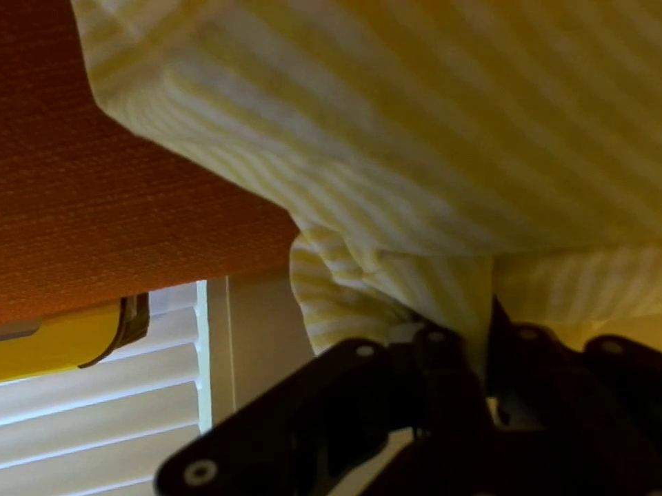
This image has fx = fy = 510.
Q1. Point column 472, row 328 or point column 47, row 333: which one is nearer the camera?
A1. Point column 472, row 328

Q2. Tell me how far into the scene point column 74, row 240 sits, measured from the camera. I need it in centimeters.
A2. 18.9 cm

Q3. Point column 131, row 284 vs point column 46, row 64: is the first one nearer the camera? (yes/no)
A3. No

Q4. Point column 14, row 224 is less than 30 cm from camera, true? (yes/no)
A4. Yes

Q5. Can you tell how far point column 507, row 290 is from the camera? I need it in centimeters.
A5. 15.0 cm

